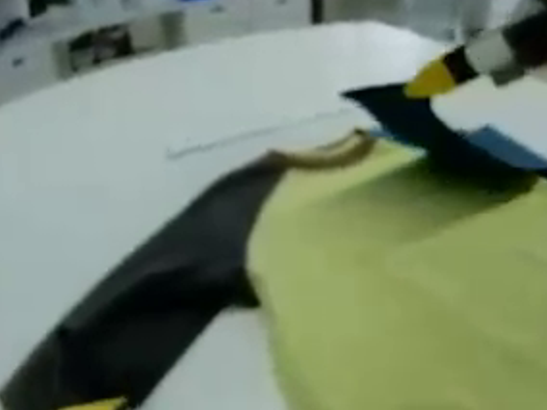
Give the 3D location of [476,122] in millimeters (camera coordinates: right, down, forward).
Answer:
(276, -120, 510)

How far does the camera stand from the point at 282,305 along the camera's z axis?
272mm

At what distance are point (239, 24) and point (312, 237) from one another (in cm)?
219.3

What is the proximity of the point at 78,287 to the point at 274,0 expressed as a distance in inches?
92.18

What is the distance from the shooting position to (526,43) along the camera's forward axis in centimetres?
21.0

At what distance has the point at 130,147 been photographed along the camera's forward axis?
1.693 ft

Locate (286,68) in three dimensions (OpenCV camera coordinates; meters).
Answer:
(0.015, -0.258, 0.749)

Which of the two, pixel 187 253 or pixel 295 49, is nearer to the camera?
pixel 187 253

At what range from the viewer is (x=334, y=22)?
3502 mm

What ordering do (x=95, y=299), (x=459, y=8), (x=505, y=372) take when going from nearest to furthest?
(x=505, y=372) → (x=95, y=299) → (x=459, y=8)

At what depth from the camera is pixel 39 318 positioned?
284 mm

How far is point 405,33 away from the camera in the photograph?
101.8 cm

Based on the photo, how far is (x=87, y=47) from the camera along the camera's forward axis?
4.16 metres

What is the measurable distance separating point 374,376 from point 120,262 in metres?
0.23

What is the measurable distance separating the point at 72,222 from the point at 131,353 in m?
0.20

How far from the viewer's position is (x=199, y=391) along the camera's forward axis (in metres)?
0.23

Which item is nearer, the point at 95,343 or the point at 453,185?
the point at 95,343
